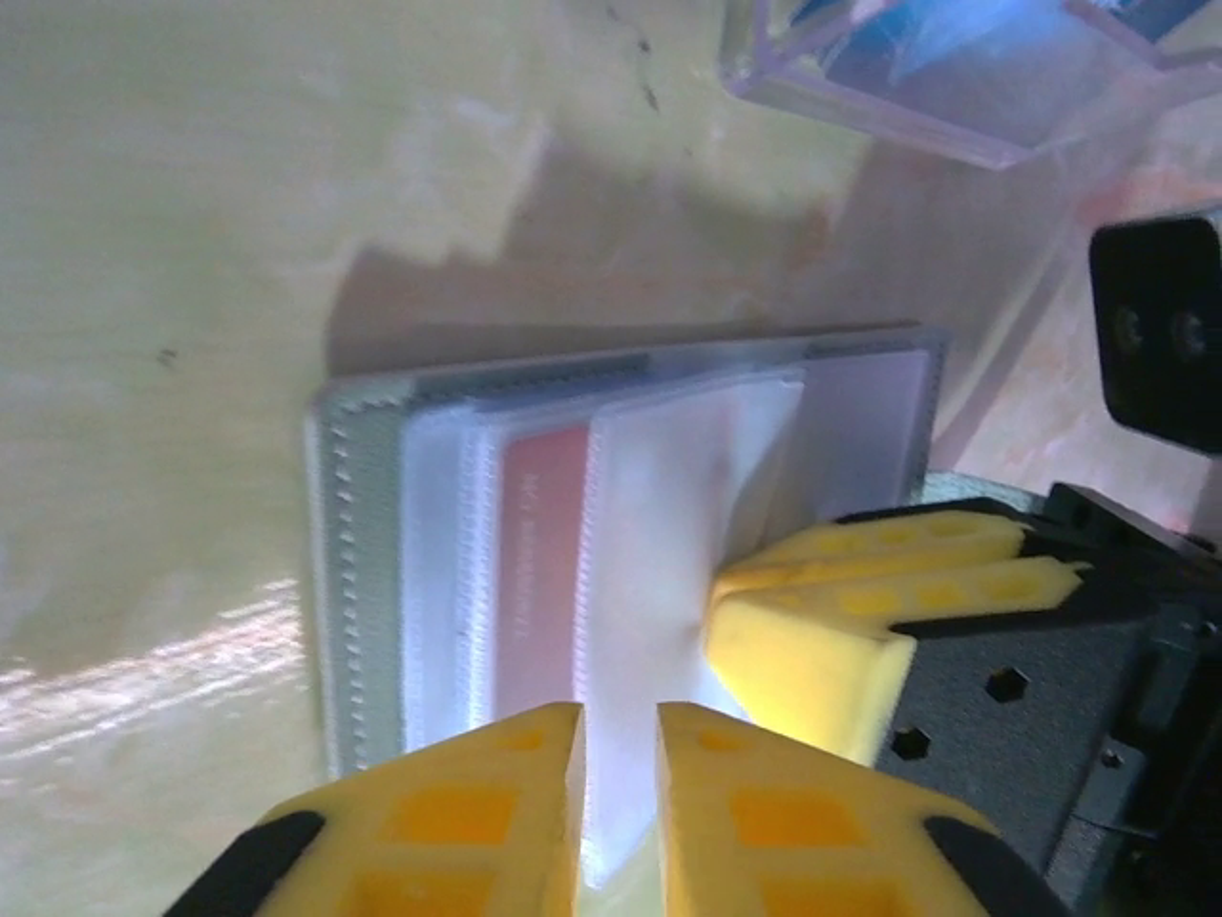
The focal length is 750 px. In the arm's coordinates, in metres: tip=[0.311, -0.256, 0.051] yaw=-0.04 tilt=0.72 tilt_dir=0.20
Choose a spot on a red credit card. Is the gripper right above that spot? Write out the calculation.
Red credit card: pixel (543, 554)
Going straight down, the gripper lands at: (504, 602)
Error right in the picture ≈ 0.008 m
Error up in the picture ≈ 0.006 m
Picture right, in the arm's axes = (cos(yaw), sin(yaw)) = (cos(-0.04), sin(-0.04)) = (0.999, -0.040)
Picture up, in the arm's axes = (-sin(yaw), cos(yaw)) = (0.040, 0.999)
Move = error right · picture right + error up · picture up = 0.008 · (0.999, -0.040) + 0.006 · (0.040, 0.999) = (0.008, 0.006) m
Target = tip + move = (0.311, -0.256) + (0.008, 0.006) = (0.319, -0.250) m
Length of the move = √(0.008² + 0.006²) = 0.010 m
Lined up (within 0.02 m)? 0.010 < 0.02, so yes
